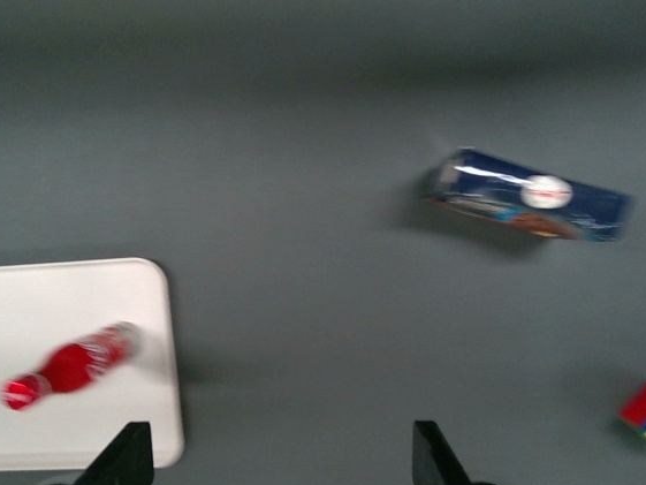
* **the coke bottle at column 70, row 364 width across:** 4.7 centimeters
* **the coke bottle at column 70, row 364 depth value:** 42.4 centimeters
